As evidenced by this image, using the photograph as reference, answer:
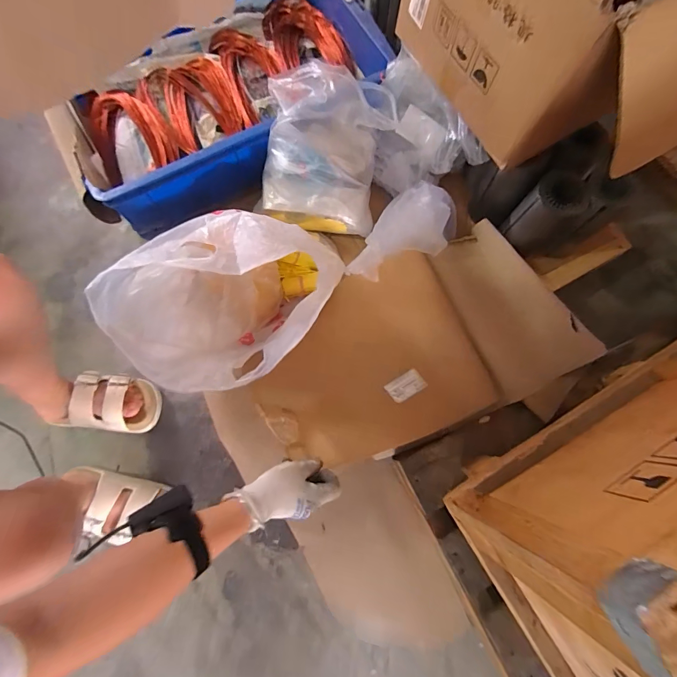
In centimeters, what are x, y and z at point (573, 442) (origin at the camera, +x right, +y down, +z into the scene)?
(36.4, 16.2, 58.5)

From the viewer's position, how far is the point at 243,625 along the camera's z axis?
776mm

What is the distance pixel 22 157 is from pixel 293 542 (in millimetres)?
1264

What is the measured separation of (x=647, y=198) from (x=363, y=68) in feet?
2.57

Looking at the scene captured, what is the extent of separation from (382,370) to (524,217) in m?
0.40

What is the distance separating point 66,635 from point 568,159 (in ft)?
3.09

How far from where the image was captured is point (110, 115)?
0.80 meters

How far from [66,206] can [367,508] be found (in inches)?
43.74

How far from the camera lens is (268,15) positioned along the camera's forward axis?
2.938 ft

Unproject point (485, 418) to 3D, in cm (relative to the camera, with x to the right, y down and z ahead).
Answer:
(29.9, 16.2, 76.8)

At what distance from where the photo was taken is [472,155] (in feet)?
2.33

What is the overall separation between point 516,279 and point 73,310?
1031 mm

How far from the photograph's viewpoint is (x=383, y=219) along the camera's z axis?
28.29 inches

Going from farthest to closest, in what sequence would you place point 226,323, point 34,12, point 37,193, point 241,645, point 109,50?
point 37,193 > point 241,645 > point 226,323 > point 109,50 > point 34,12

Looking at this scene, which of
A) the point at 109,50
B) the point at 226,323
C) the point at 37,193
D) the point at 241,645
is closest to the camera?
the point at 109,50

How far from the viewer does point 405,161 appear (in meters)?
0.82

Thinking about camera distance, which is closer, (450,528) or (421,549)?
(450,528)

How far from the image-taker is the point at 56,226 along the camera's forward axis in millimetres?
1010

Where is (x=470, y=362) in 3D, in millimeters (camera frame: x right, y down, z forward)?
(265, 49, 757)

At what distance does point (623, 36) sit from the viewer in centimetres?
41.6

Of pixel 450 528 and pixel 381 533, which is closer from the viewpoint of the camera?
pixel 450 528

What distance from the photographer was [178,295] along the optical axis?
67.0 centimetres

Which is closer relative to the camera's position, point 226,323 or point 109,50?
point 109,50
